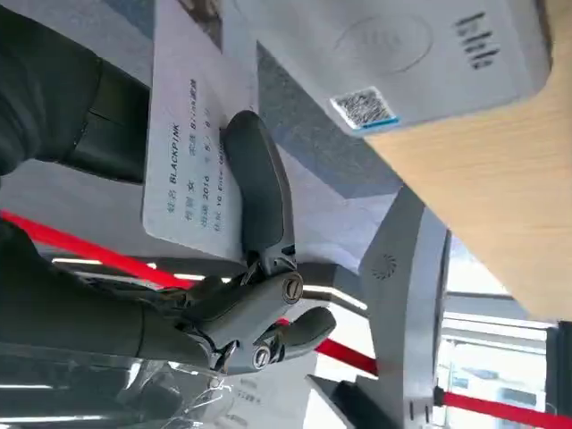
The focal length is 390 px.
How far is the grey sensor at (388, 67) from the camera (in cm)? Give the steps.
Actual size ~ 9.3 cm
Opposite edges: (286, 67), (550, 67)
Size in the image = 550 - 286 = 264 px
Depth = focal length * actual size / size in the image = 390 * 9.3 / 264 = 13.7 cm
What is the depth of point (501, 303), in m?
2.879
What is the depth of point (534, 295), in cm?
42.5
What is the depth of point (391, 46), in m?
0.133
